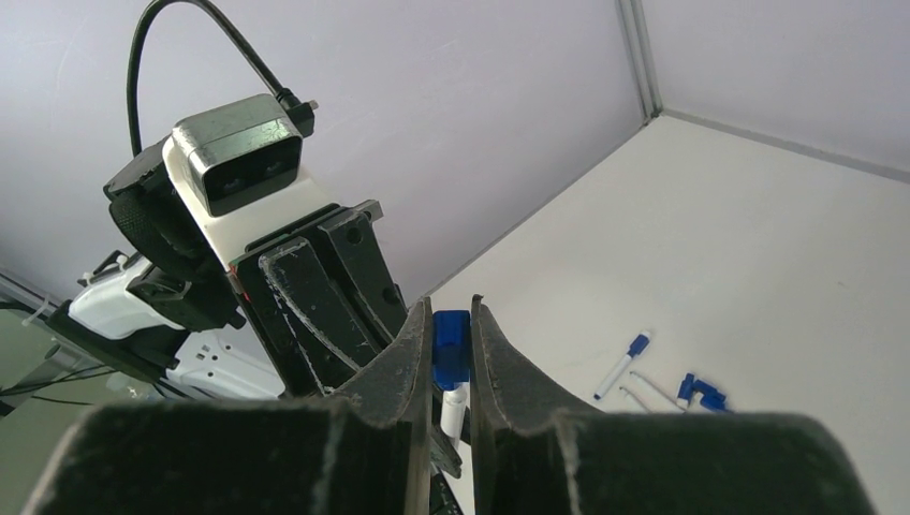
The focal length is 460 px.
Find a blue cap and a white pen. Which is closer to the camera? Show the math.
Blue cap: pixel (450, 321), depth ≈ 12.3 cm
White pen: pixel (643, 338), depth ≈ 60.6 cm
Compare the depths: 12.3 < 60.6
Answer: blue cap
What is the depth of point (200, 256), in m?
0.280
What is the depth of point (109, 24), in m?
0.540
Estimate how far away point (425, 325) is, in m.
0.118
